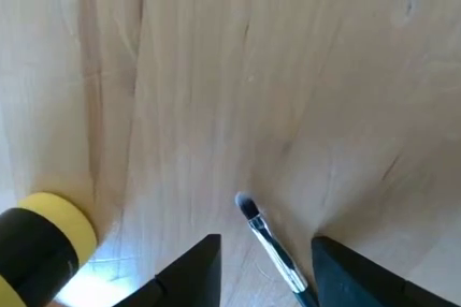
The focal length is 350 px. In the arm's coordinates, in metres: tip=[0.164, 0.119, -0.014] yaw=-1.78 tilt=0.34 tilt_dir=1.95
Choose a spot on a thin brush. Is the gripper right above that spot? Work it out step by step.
Thin brush: pixel (272, 247)
Spot straight below the gripper: (273, 248)
Error right in the image ~ 0.000 m
Error up in the image ~ 0.000 m
Image right, in the arm's axes = (cos(yaw), sin(yaw)) = (cos(-1.78), sin(-1.78)) = (-0.208, -0.978)
Image up, in the arm's axes = (-sin(yaw), cos(yaw)) = (0.978, -0.208)
Move = error right * image right + error up * image up = 0.000 * (-0.208, -0.978) + 0.000 * (0.978, -0.208) = (0.000, 0.000) m
New position = tip + move = (0.164, 0.119) + (0.000, 0.000) = (0.164, 0.119) m
Length of the move = sqrt(0.000**2 + 0.000**2) = 0.000 m
Lined up (within 0.02 m)? 0.000 < 0.02, so yes
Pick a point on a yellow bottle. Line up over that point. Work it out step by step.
Yellow bottle: pixel (10, 258)
Spot straight below the gripper: (273, 248)
Error right in the image ~ -0.077 m
Error up in the image ~ -0.002 m
Image right, in the arm's axes = (cos(yaw), sin(yaw)) = (cos(-1.78), sin(-1.78)) = (-0.208, -0.978)
Image up, in the arm's axes = (-sin(yaw), cos(yaw)) = (0.978, -0.208)
Move = error right * image right + error up * image up = -0.077 * (-0.208, -0.978) + (-0.002) * (0.978, -0.208) = (0.014, 0.076) m
New position = tip + move = (0.164, 0.119) + (0.014, 0.076) = (0.178, 0.195) m
Length of the move = sqrt(0.014**2 + 0.076**2) = 0.077 m
Lined up before moving (within 0.02 m)? 0.077 >= 0.02, so no
